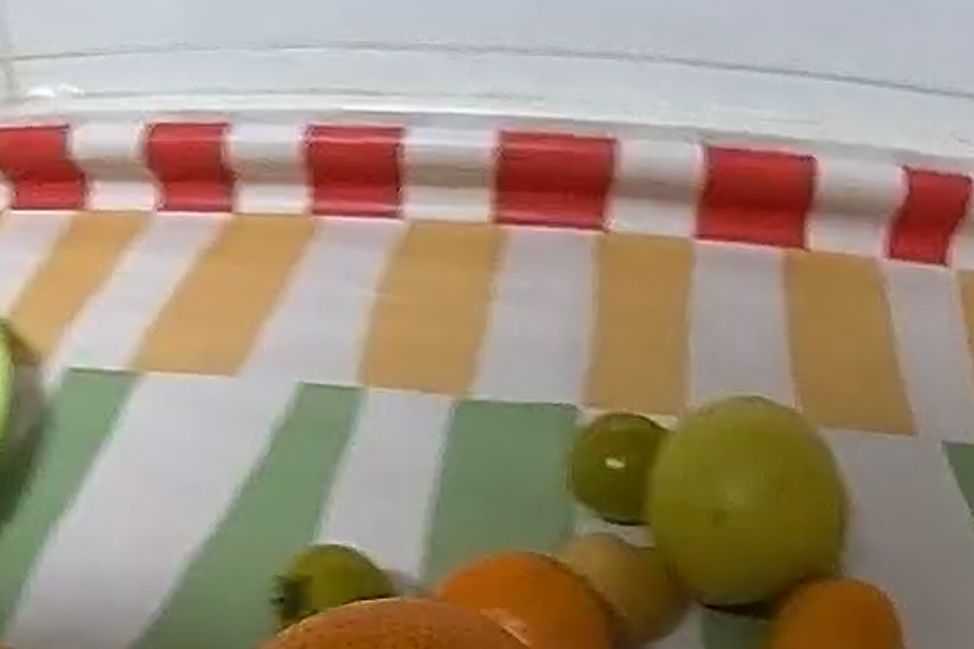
Which way, left or right in the camera's view, would the large orange seen at (527, 595) move if kicked on the side turned toward the large green fruit seen at (747, 505)? left
A person faces the camera. To push the large orange seen at (527, 595) toward the large green fruit seen at (747, 505), which way should they slide it, their right or left? left
